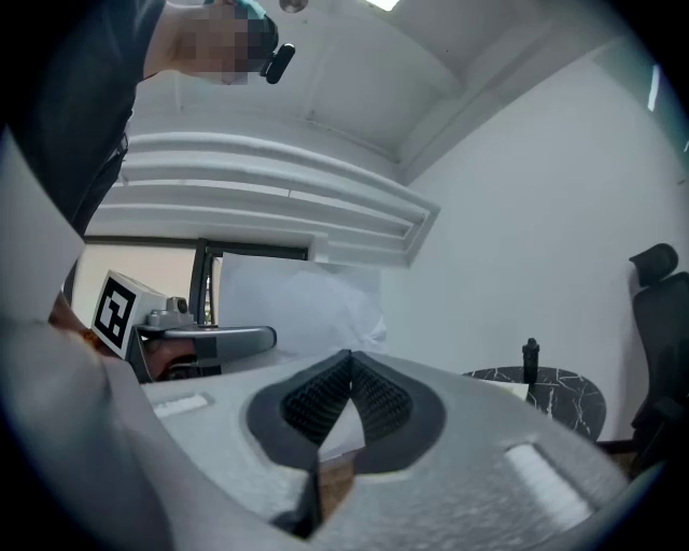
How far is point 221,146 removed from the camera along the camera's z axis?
2.137 feet

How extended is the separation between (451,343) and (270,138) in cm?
256.4

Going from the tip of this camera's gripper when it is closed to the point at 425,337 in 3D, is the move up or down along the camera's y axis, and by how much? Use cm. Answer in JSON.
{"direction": "down", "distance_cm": 57.8}

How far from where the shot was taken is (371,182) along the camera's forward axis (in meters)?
1.082

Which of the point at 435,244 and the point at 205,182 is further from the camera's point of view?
the point at 435,244

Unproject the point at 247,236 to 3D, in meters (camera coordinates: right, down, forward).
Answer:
(-0.850, -0.325, 1.268)

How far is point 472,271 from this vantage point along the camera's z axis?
1114 mm

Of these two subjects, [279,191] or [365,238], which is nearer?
[279,191]

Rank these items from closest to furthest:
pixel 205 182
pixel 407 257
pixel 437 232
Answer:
pixel 205 182 < pixel 437 232 < pixel 407 257

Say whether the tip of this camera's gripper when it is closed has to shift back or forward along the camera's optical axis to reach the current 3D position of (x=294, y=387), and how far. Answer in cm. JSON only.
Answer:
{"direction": "back", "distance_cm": 4.5}

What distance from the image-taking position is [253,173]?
89.9cm

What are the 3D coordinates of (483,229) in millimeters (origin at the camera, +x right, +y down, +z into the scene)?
(1082, -344, 1024)

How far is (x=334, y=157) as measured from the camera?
5.028ft

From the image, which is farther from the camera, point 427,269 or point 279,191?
point 427,269

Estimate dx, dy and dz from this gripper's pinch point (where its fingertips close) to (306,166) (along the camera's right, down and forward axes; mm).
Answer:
(-237, -727, 793)

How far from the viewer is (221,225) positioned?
1.088 metres

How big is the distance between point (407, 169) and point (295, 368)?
93.56 inches

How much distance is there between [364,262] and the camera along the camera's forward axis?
5.051 ft

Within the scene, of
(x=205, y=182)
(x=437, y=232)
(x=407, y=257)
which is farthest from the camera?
(x=407, y=257)

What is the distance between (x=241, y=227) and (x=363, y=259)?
3.620 ft

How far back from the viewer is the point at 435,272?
144.5 centimetres

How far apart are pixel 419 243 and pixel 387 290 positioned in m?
0.625

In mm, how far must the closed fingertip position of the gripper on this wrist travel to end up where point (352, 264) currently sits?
1379

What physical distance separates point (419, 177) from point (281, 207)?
5.082 ft

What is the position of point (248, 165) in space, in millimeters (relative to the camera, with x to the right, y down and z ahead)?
(-646, -723, 871)

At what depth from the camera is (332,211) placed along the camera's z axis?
1.423 m

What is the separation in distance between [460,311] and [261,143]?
1.839m
